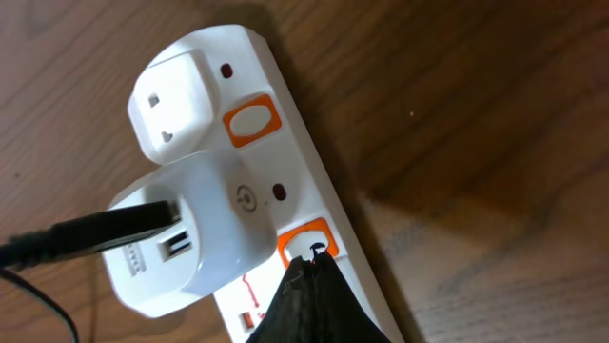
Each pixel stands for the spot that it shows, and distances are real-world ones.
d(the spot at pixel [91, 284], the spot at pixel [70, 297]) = 0.032 metres
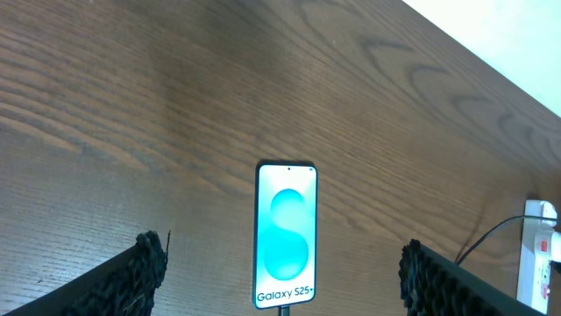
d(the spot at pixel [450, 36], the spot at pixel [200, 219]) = 0.496 metres
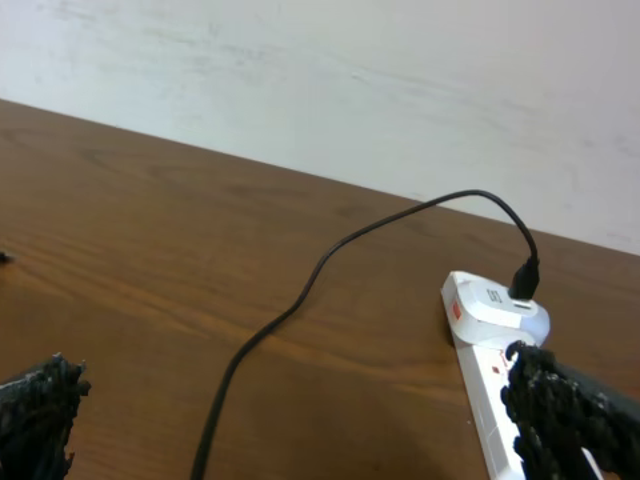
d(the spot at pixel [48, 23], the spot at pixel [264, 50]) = 0.295 metres
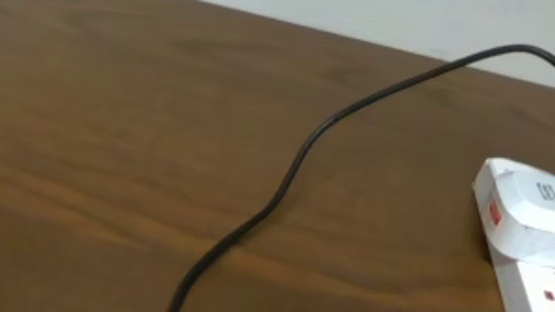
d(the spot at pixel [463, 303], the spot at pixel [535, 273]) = 0.042 metres
